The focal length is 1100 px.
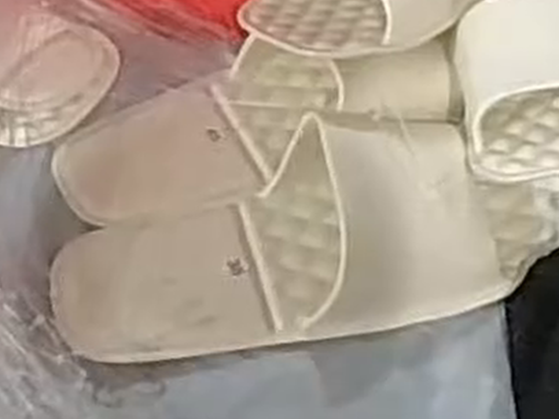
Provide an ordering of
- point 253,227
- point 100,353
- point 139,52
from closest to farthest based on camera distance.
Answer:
point 100,353, point 253,227, point 139,52

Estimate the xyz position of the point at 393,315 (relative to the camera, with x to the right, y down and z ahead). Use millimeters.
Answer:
(57, 53, 554)

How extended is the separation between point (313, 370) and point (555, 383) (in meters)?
0.12

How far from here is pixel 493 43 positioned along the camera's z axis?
1.931 ft

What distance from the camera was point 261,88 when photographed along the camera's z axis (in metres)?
0.66

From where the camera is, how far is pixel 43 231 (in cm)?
59.0

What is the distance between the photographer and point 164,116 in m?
0.64

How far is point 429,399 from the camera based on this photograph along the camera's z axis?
53.4 cm

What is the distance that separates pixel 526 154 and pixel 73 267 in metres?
0.23

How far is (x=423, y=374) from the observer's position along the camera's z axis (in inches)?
21.44

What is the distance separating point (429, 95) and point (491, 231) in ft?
0.29

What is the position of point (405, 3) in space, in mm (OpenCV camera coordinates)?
(65, -106, 576)

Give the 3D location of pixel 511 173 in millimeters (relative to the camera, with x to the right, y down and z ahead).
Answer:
(112, -17, 541)

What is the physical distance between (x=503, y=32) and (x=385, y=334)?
172 millimetres

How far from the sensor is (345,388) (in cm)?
53.9

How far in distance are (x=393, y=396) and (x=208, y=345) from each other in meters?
0.09

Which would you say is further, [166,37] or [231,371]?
[166,37]

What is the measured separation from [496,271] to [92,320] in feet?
0.67

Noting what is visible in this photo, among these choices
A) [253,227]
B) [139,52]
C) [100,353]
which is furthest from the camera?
[139,52]

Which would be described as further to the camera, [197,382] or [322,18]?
[322,18]

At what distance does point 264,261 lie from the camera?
0.57m

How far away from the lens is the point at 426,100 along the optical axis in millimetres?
616

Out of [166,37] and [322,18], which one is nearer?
[322,18]
